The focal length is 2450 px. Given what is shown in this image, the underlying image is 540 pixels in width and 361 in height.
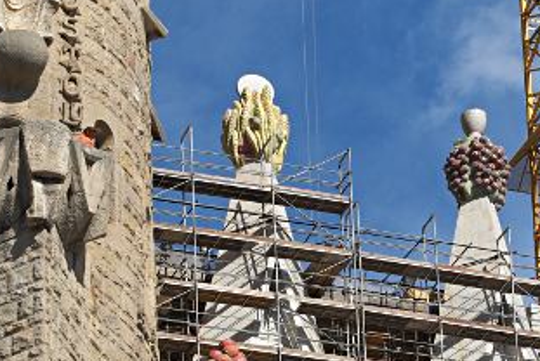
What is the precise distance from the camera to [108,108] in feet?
99.6

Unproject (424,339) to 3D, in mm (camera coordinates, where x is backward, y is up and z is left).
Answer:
(-54110, -3514, -3416)

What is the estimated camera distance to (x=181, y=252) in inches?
1912

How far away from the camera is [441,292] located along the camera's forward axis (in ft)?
173

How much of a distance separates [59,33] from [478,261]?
978 inches

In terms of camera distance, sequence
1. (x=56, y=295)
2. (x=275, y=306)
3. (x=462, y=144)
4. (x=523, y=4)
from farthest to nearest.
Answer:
1. (x=523, y=4)
2. (x=462, y=144)
3. (x=275, y=306)
4. (x=56, y=295)

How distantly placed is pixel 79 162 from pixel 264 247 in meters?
21.6

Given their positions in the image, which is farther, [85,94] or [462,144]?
[462,144]

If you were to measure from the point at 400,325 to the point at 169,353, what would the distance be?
232 inches

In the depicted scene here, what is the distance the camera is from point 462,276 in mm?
52231

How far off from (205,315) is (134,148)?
1675 centimetres

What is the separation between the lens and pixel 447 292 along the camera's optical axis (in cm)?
5352

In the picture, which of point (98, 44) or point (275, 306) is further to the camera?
point (275, 306)

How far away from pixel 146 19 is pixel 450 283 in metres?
20.8

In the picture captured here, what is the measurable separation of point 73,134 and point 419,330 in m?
23.4

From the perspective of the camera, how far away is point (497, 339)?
51.8 meters

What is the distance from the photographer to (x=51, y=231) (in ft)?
89.9

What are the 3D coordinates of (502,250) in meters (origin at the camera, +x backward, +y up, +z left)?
(-53.55, -1.54, -5.09)

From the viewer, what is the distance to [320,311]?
49055 millimetres

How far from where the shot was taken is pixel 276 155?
168ft

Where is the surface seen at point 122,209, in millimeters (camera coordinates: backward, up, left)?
(-30511, -356, 1830)

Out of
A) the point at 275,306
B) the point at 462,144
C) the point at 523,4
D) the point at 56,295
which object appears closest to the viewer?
the point at 56,295

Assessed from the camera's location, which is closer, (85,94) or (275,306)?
(85,94)
